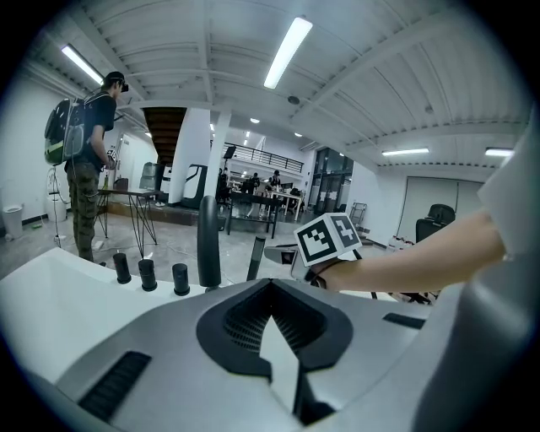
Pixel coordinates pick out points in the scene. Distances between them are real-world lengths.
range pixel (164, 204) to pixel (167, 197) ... 1.3 feet
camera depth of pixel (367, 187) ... 13.8 feet
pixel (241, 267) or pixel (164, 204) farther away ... pixel (164, 204)
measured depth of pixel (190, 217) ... 8.0 feet
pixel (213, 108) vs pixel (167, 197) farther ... pixel (167, 197)
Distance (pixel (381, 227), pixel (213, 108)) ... 20.0 feet
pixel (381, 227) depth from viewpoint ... 12.0 feet
